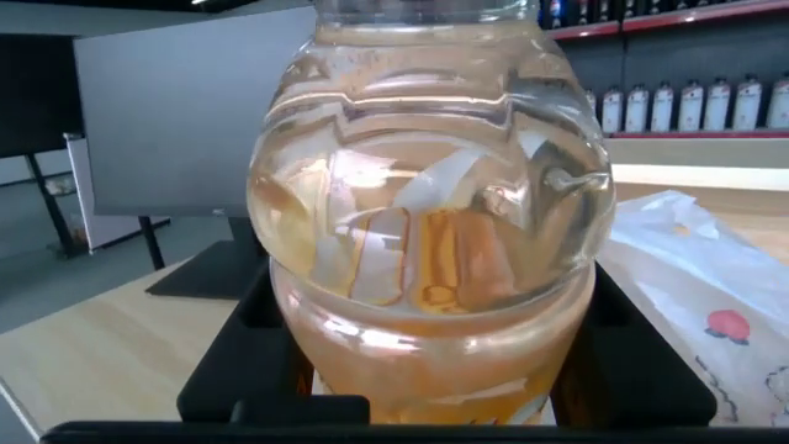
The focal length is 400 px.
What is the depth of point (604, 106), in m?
1.753
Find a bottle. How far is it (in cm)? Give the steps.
Position in the image: (692, 100)
Edge pixels: (688, 130), (693, 80)
Apparent size = √((693 − 688)² + (130 − 80)²) = 50 px
True size ≈ 19.7 cm
Distance = focal length × true size / apparent size = 400 × 19.7 / 50 = 157.6 cm
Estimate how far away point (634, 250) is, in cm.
34.0
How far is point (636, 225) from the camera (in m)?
0.324
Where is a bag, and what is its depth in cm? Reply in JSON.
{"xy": [705, 284], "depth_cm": 31.9}
